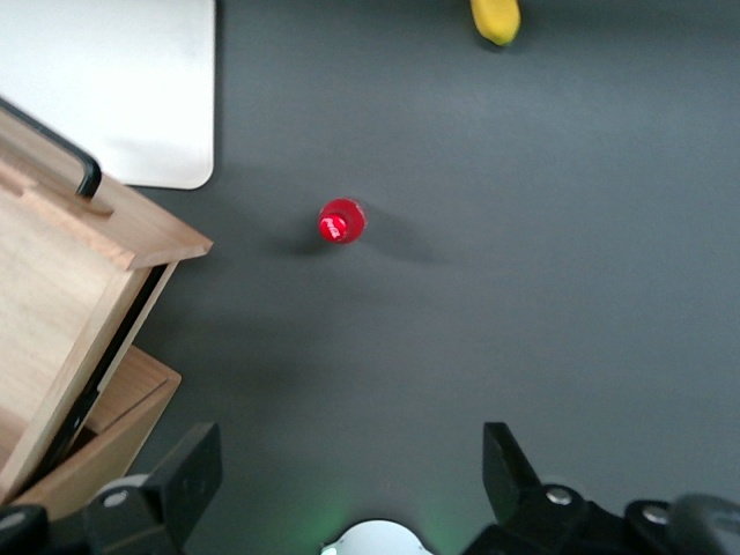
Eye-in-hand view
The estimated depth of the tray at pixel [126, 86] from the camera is 0.593 meters.
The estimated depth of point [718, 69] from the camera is 0.571 meters.
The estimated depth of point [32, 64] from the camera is 0.590 meters.
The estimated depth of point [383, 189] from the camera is 0.613 meters.
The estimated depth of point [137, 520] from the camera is 0.094 meters.
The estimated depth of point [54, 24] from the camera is 0.580 meters.
